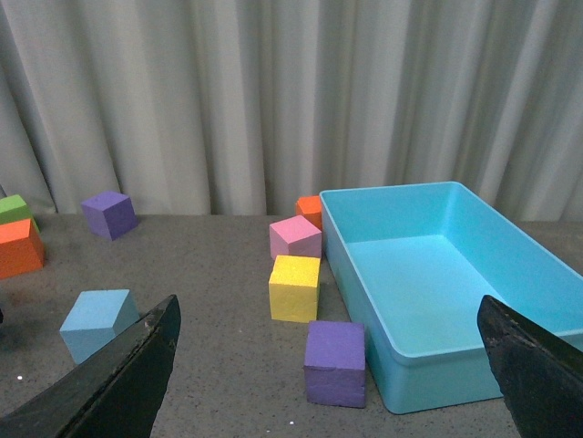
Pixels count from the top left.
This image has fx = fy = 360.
[request] Set the gripper width for the yellow cube at (294, 280): how wide is it, in inches? Tell me briefly.
[reply] Best guess: 2.3 inches.
[request] Hey, which is nearer the camera, the yellow cube at (294, 280) or the blue bin at (415, 253)? Tell me briefly.
[reply] the yellow cube
